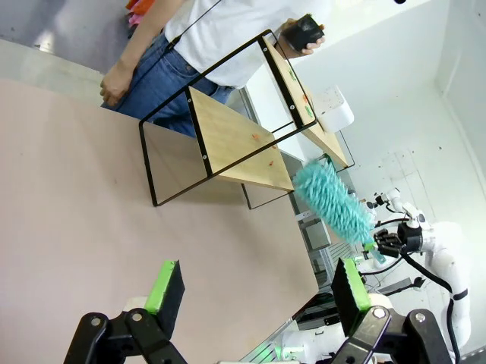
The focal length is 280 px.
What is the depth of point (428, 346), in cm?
6.7
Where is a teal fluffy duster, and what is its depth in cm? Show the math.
Position in the image: (317, 183)
Edges: (319, 216), (348, 195)
Size in pixels = sqrt((348 - 319)**2 + (216 - 195)**2) = 36 px
True size ~ 9.2 cm
Depth = focal length * true size / size in pixels = 280 * 9.2 / 36 = 71.6 cm
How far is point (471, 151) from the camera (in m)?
2.764
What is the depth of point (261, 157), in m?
0.693
